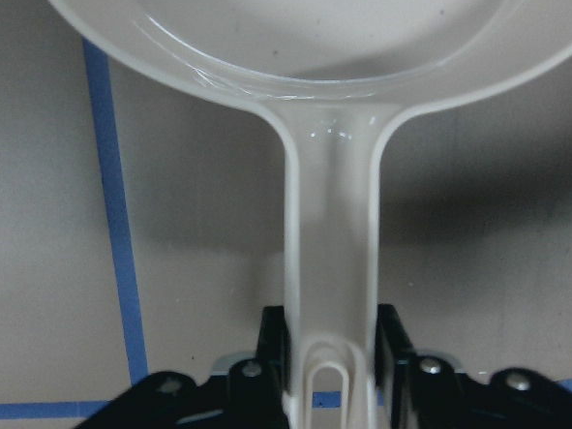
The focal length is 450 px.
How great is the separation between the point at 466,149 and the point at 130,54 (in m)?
0.149

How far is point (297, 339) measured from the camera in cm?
13.5

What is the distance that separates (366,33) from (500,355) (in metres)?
0.176

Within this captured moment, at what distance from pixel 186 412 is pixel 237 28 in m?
0.152

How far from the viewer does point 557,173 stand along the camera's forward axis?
211 millimetres

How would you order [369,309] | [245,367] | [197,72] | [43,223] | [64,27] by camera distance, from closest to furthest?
1. [245,367]
2. [369,309]
3. [197,72]
4. [64,27]
5. [43,223]

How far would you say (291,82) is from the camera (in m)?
0.197

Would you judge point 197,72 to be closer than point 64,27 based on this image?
Yes

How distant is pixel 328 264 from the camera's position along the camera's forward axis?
142mm

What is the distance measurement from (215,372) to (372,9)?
0.517ft

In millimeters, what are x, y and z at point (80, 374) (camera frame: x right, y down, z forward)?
(-106, 83, 236)

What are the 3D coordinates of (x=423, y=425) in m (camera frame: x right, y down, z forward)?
(0.025, 0.039, 0.082)

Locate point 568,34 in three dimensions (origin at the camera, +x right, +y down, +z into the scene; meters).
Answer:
(0.093, -0.059, 0.146)

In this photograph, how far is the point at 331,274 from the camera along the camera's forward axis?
0.142 metres

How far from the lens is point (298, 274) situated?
0.140 metres

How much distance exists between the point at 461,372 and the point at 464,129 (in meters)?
0.130

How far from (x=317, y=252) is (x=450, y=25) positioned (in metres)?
0.120

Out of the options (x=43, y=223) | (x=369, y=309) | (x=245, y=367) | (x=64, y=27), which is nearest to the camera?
(x=245, y=367)

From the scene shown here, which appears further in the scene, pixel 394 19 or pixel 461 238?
pixel 461 238

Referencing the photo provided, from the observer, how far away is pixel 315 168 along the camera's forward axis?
0.141 meters

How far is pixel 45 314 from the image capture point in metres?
0.228

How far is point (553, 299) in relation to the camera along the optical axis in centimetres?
22.6

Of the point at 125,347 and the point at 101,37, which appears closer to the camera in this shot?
the point at 101,37
